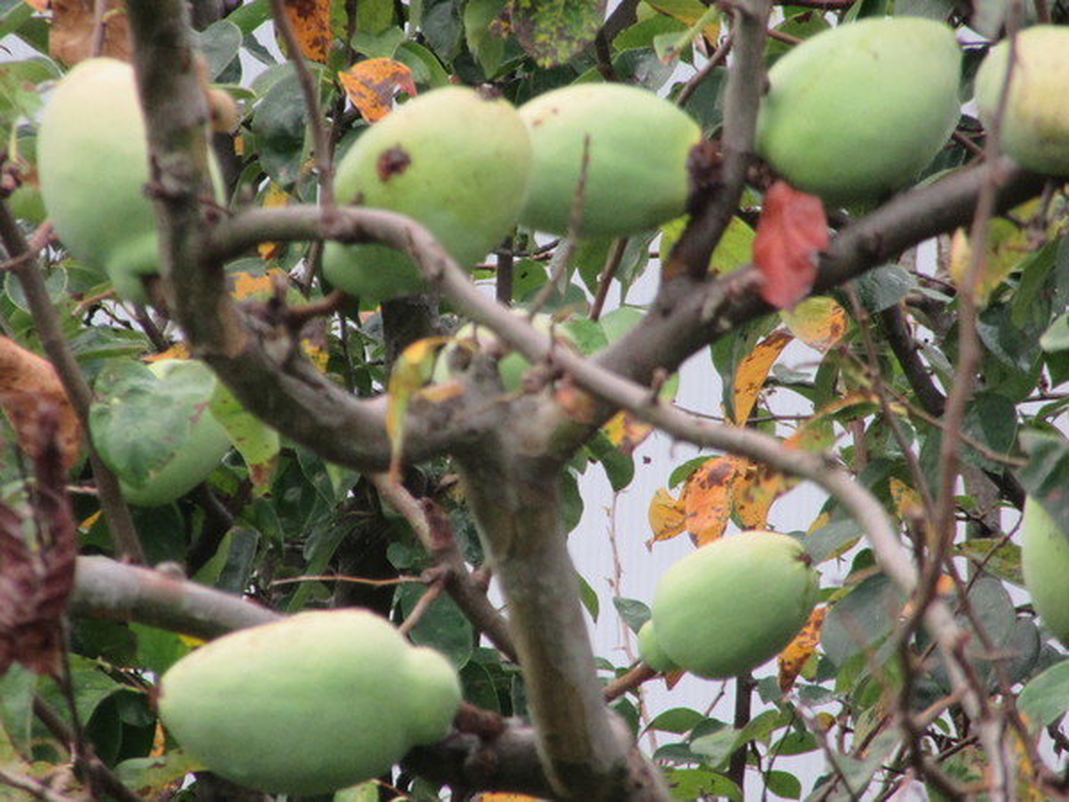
Looking through the camera, the large green fruit at <309, 703> is about 1032 mm away.
Looking through the camera, the green leaf at <439, 624> is about 1557 mm away.
Looking through the camera, the leaf with yellow spots at <407, 391> is about 953 mm away.
Looking through the camera, the red leaf at <788, 245> is about 1009 mm away.
Looking through the camera, the brown dead leaf on branch at <376, 86> is about 1582 mm away.
The estimated length of the red leaf at <788, 245> is 51 mm.
